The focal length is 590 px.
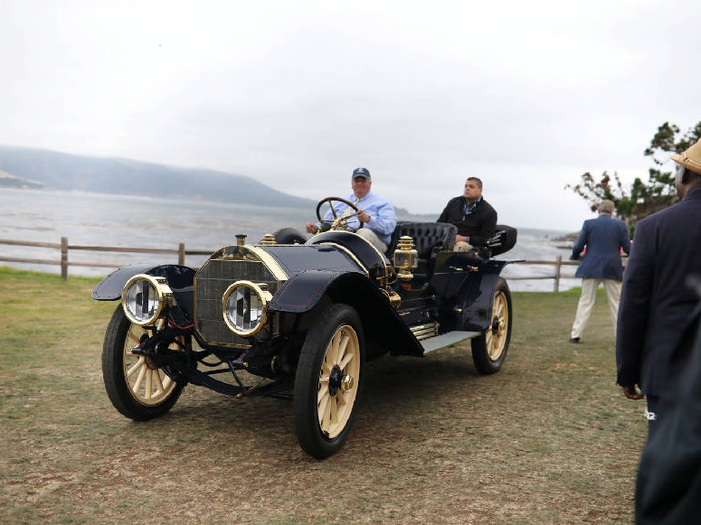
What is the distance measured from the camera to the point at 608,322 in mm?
9391

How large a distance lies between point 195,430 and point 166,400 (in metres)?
0.41

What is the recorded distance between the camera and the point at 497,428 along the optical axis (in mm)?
3954

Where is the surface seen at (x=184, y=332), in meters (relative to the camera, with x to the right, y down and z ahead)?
(-1.08, 0.46, 3.86)

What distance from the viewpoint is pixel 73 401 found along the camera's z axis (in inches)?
169

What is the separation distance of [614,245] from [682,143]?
12.9 metres

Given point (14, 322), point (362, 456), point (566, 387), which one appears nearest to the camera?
point (362, 456)

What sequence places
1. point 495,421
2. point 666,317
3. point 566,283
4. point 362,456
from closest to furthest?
1. point 666,317
2. point 362,456
3. point 495,421
4. point 566,283

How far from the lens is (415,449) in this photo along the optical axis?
3.56 meters

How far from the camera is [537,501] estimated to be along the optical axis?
2.87 metres

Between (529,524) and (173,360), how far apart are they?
7.50ft

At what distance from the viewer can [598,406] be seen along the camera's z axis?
452 centimetres

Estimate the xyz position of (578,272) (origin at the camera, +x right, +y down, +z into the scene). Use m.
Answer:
(2.88, 0.13, 7.35)

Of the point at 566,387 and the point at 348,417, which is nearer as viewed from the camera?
the point at 348,417

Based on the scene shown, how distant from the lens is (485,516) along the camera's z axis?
8.92 feet

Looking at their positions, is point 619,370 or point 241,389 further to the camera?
point 241,389

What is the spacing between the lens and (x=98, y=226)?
207 ft

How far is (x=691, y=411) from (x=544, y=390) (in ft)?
14.0

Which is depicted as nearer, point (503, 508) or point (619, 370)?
point (619, 370)

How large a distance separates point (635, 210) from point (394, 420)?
16.4 meters

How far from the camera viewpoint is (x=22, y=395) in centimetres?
436

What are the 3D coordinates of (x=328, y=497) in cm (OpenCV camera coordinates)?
(-11, 116, 290)

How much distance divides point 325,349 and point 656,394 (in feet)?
5.54
